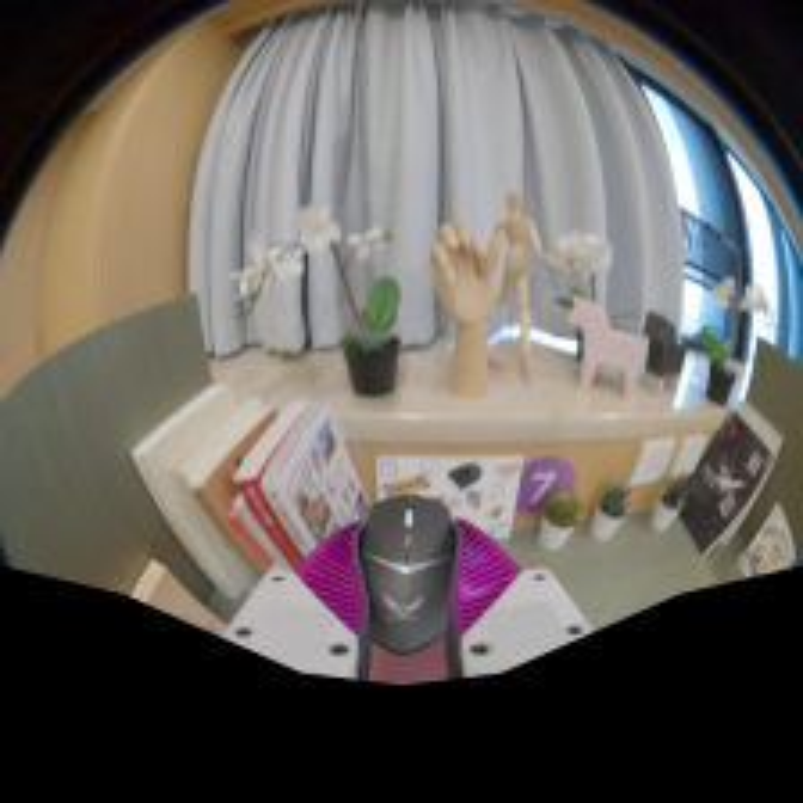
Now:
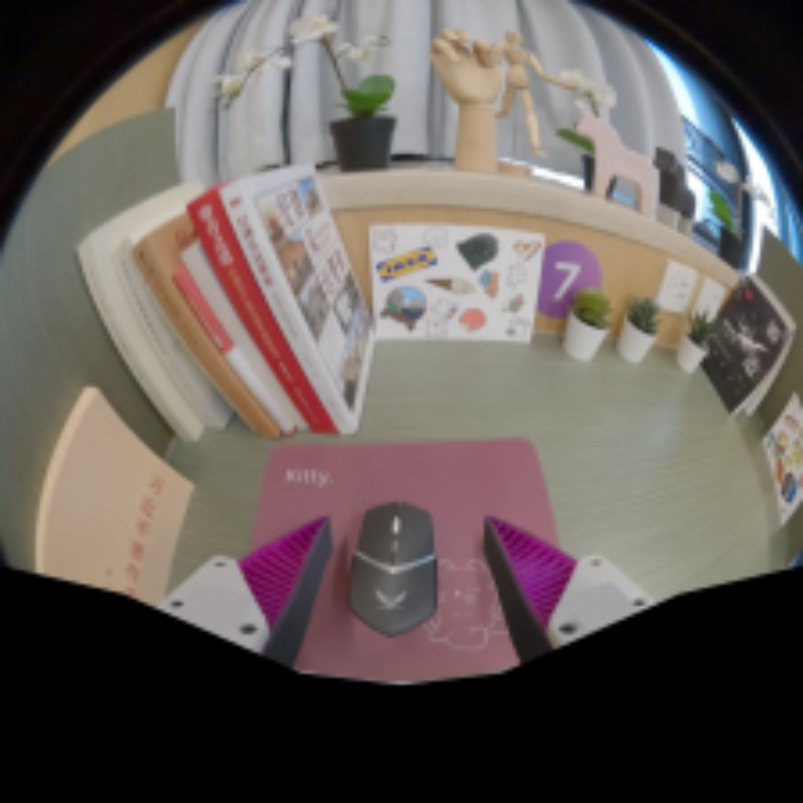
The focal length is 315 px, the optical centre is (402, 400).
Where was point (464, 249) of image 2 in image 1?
[453, 475]
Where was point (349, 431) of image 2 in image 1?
hidden
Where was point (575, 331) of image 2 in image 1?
[547, 528]
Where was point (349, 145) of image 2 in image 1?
[361, 376]
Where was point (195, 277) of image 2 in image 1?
[244, 522]
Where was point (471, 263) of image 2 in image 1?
[459, 485]
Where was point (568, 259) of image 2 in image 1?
[544, 470]
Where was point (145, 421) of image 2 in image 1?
[196, 581]
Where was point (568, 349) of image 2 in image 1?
[541, 541]
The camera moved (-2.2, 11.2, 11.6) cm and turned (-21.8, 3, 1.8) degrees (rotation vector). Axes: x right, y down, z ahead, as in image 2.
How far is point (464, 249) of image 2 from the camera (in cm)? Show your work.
In image 1: (453, 475)
Lens distortion: too large to triangulate
Estimated depth ≈ 33.6 cm
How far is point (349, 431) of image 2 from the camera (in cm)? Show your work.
In image 1: hidden, so can't triangulate
Estimated depth ≈ 30.6 cm
